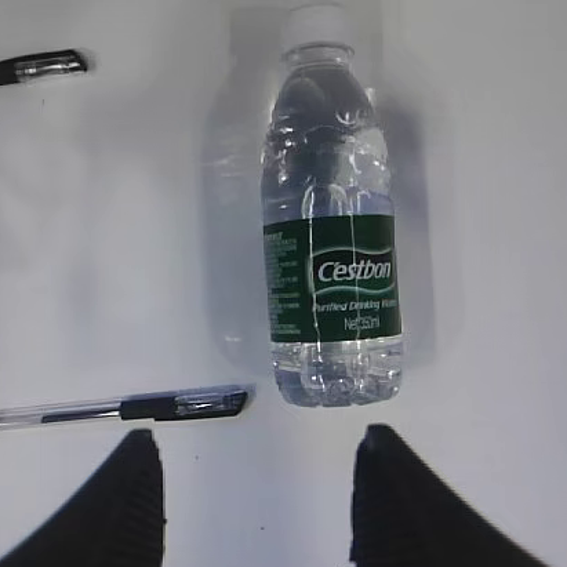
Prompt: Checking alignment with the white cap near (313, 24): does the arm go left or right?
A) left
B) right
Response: B

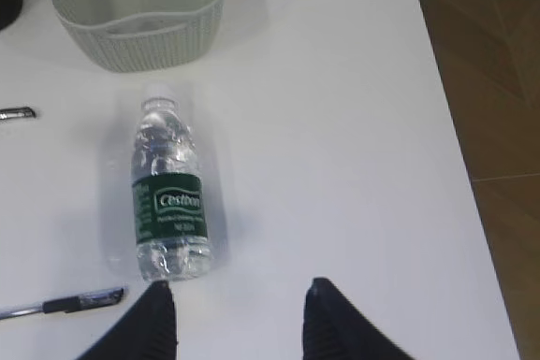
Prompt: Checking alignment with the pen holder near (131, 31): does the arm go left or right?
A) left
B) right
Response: A

